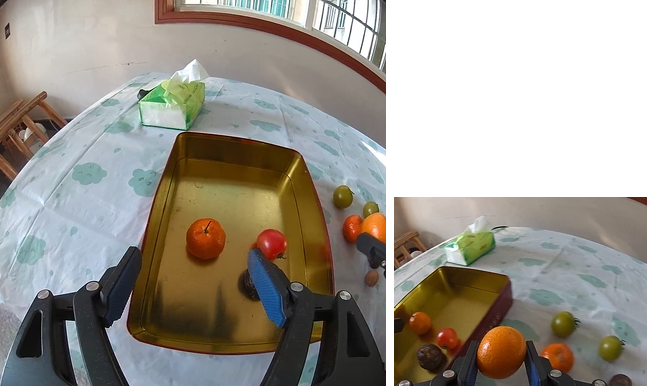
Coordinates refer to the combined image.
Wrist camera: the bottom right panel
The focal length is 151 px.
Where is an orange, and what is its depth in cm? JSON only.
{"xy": [501, 352], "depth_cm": 9.3}
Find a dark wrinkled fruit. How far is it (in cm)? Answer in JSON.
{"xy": [430, 357], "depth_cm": 18.3}
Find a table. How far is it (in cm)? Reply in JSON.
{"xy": [588, 292], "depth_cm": 26.6}
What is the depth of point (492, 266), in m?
0.373
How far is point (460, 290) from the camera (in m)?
0.315
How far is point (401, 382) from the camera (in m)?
0.064
